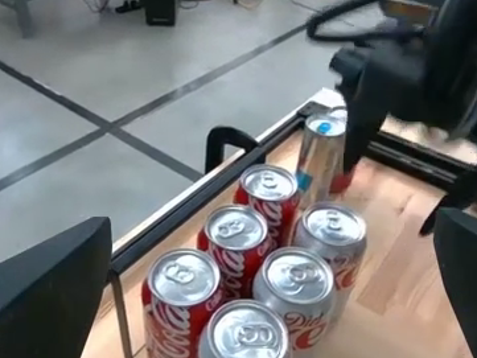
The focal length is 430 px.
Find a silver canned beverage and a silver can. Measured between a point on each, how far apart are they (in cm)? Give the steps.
Silver canned beverage: at (245, 345), depth ~ 28.4 cm
Silver can: at (329, 223), depth ~ 37.9 cm
Gap in the image plane ~ 10.5 cm
Depth gap = 37.9 - 28.4 = 9.5 cm
Distance = sqrt(gap in the image plane**2 + depth gap**2) = sqrt(10.5**2 + 9.5**2) = 14.2 cm
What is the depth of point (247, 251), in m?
0.353
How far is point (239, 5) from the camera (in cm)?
415.3
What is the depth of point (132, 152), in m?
2.197
